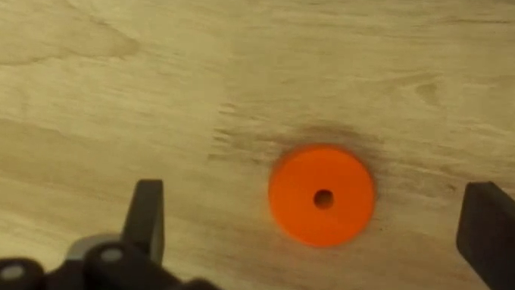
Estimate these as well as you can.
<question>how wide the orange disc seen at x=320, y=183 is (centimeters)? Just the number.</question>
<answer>3.7</answer>
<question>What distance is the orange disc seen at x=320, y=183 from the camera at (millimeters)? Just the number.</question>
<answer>195</answer>
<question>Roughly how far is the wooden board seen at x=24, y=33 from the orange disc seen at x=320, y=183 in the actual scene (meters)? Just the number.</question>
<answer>0.120</answer>
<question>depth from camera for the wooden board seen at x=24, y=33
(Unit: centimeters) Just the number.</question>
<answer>20.4</answer>
